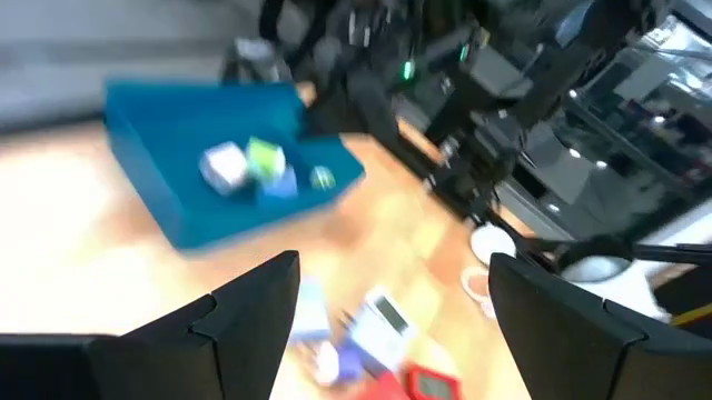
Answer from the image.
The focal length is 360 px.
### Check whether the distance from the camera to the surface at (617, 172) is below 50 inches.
no

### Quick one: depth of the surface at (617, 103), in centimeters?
~304.1 centimeters

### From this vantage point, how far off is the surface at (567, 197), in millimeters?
~945 millimeters

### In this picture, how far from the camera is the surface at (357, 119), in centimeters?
~35.4 centimeters

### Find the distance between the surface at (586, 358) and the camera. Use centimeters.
~6.6 centimeters

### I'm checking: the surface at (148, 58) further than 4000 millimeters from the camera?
no

